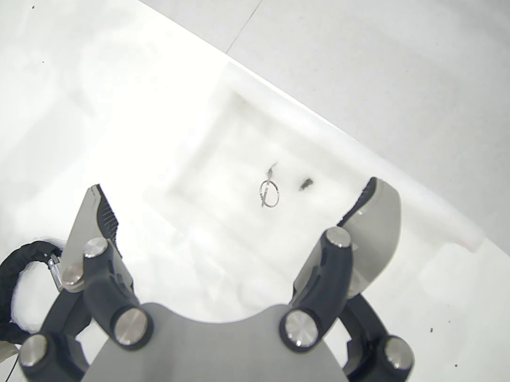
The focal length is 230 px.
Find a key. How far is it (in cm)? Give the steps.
Location: (269, 186)
Opposite edges: (267, 171), (270, 208)
Apparent size = √((270 − 267)² + (208 − 171)²) = 37 px
Real size ≈ 3.8 cm
Depth = focal length × real size / apparent size = 230 × 3.8 / 37 = 23.6 cm
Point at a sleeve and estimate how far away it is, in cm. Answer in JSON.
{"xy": [6, 271], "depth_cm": 33.2}
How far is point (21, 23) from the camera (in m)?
0.327
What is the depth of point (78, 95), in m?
0.302
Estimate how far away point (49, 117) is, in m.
0.318
